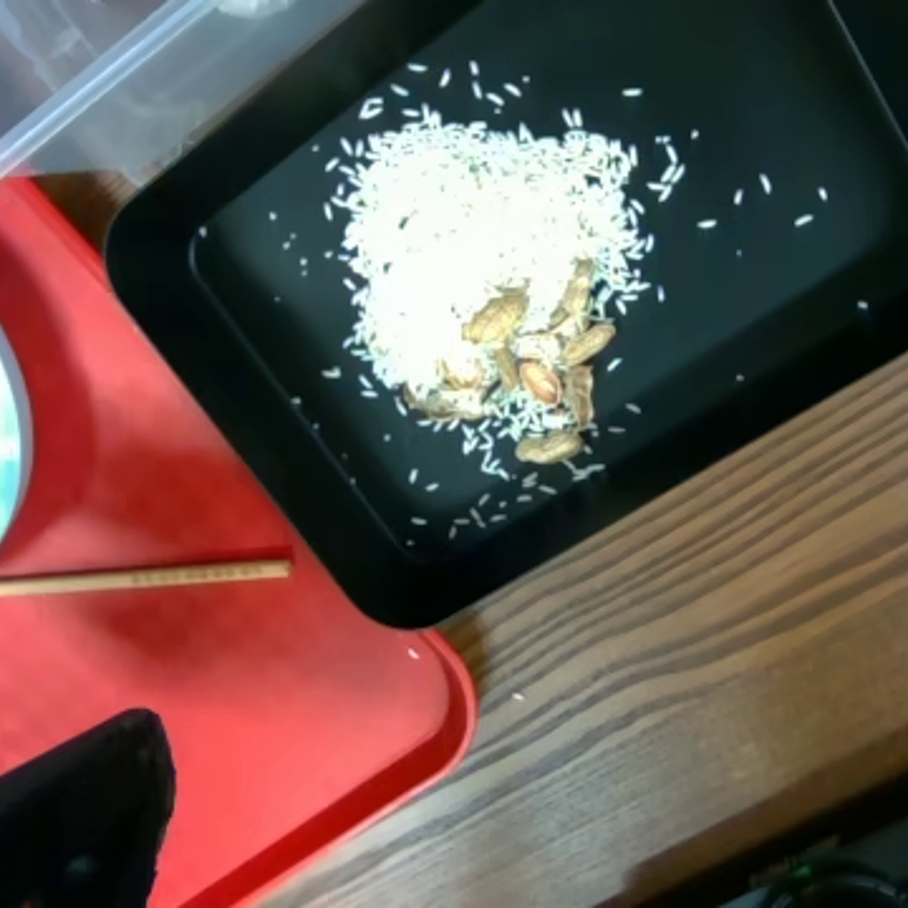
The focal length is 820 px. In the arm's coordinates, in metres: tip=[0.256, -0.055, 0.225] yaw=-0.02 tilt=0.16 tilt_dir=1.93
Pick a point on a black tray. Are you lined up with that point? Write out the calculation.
Black tray: at (818, 97)
Spot straight below the gripper: (601, 376)
Offset right in the picture ~ 0.073 m
Offset up in the picture ~ 0.100 m
Picture right, in the arm's axes = (cos(yaw), sin(yaw)) = (cos(-0.02), sin(-0.02)) = (1.000, -0.020)
Picture up, in the arm's axes = (-sin(yaw), cos(yaw)) = (0.020, 1.000)
Move = offset right * picture right + offset up * picture up = 0.073 * (1.000, -0.020) + 0.100 * (0.020, 1.000) = (0.075, 0.099) m
Goal = tip + move = (0.256, -0.055) + (0.075, 0.099) = (0.331, 0.044) m
Distance to move = sqrt(0.075**2 + 0.099**2) = 0.124 m
Lined up (within 0.02 m)? 0.124 >= 0.02, so no
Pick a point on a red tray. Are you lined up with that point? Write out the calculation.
Red tray: at (314, 704)
Spot straight below the gripper: (601, 376)
Offset right in the picture ~ -0.130 m
Offset up in the picture ~ -0.157 m
Picture right, in the arm's axes = (cos(yaw), sin(yaw)) = (cos(-0.02), sin(-0.02)) = (1.000, -0.020)
Picture up, in the arm's axes = (-sin(yaw), cos(yaw)) = (0.020, 1.000)
Move = offset right * picture right + offset up * picture up = -0.130 * (1.000, -0.020) + (-0.157) * (0.020, 1.000) = (-0.133, -0.154) m
Goal = tip + move = (0.256, -0.055) + (-0.133, -0.154) = (0.123, -0.209) m
Distance to move = sqrt((-0.133)**2 + (-0.154)**2) = 0.203 m
Lined up (within 0.02 m)? 0.203 >= 0.02, so no
